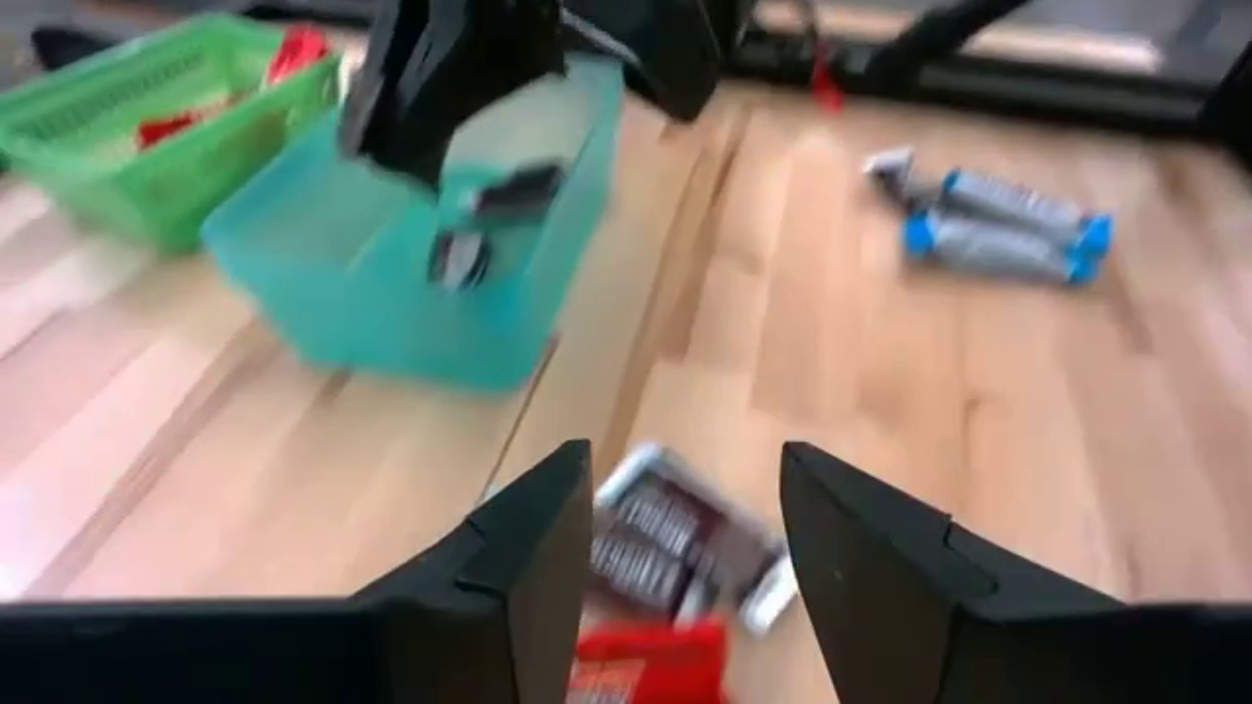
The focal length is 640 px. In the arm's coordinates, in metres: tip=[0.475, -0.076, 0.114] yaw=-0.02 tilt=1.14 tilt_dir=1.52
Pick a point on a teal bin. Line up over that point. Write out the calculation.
Teal bin: at (319, 237)
Going straight down, the gripper lands at: (651, 662)
Offset right in the image ≈ -0.152 m
Offset up in the image ≈ 0.184 m
Image right, in the arm's axes = (cos(yaw), sin(yaw)) = (cos(-0.02), sin(-0.02)) = (1.000, -0.020)
Image up, in the arm's axes = (-sin(yaw), cos(yaw)) = (0.020, 1.000)
Move = offset right * image right + offset up * image up = -0.152 * (1.000, -0.020) + 0.184 * (0.020, 1.000) = (-0.148, 0.187) m
New position = tip + move = (0.475, -0.076) + (-0.148, 0.187) = (0.327, 0.111) m
Distance to move = sqrt((-0.148)^2 + 0.187^2) = 0.238 m
Already lined up (within 0.02 m)? 0.238 >= 0.02, so no
